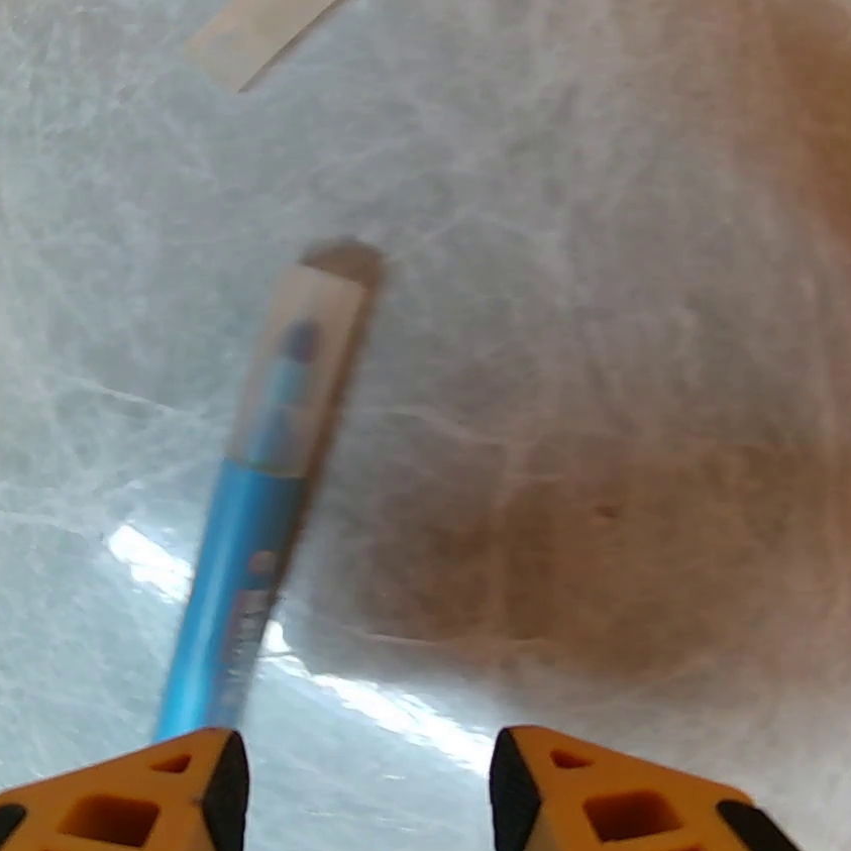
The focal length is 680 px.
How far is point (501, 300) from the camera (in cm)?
11.9
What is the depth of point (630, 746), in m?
0.118
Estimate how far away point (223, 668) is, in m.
0.125
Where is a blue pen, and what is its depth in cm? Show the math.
Location: (261, 484)
Edges: (212, 497), (296, 522)
Size in the image = √((296 - 212)² + (522 - 497)²) = 88 px
True size ≈ 1.6 cm
Depth = focal length · true size / size in the image = 680 · 1.6 / 88 = 12.4 cm
